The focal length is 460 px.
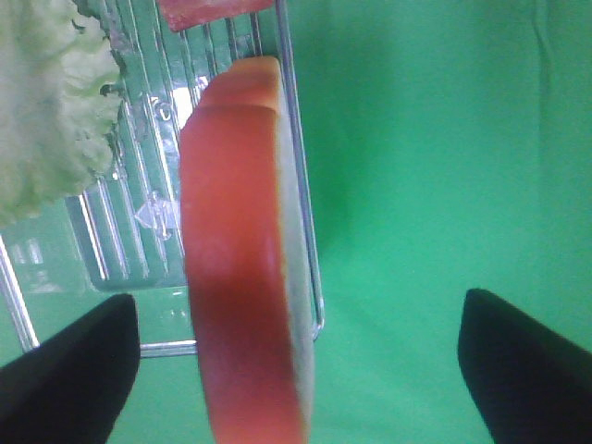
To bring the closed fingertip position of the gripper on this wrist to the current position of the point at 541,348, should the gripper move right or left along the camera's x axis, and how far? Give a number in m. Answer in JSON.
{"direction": "right", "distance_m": 0.046}

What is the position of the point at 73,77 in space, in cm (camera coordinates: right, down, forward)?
(-10.0, -5.8, 21.0)

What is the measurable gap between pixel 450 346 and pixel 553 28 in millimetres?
164

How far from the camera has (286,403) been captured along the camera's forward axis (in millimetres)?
96

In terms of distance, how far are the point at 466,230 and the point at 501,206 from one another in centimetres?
2.0

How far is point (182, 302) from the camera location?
0.253m

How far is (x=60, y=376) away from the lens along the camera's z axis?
0.269 ft

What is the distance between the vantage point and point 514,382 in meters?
0.097

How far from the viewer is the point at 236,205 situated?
0.290ft

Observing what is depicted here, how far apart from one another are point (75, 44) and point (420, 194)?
173mm

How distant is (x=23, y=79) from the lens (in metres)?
0.204

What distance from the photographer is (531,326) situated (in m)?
0.098

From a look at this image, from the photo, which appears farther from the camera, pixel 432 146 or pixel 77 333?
pixel 432 146

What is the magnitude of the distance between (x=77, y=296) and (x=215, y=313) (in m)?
0.196

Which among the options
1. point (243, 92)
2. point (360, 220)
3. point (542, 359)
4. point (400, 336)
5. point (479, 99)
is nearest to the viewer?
point (542, 359)

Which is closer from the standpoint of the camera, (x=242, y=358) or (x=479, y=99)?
(x=242, y=358)

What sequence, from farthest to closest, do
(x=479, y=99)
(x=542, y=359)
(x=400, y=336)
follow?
(x=400, y=336), (x=479, y=99), (x=542, y=359)

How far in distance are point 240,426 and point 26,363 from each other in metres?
0.043

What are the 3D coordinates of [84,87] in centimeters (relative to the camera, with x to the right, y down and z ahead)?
(-9.6, -5.4, 21.3)

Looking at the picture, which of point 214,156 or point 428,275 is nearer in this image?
point 214,156

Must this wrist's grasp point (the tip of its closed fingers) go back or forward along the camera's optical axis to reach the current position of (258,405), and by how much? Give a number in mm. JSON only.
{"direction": "back", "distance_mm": 25}

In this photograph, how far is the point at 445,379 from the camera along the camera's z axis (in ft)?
0.857

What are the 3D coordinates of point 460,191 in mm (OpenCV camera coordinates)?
(80, -7, 226)

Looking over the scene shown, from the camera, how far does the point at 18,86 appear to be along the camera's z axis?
0.660ft

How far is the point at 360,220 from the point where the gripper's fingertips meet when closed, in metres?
0.119

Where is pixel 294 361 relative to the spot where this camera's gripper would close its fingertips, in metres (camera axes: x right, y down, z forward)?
(-0.001, 0.001, -0.025)

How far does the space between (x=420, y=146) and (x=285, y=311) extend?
0.151 meters
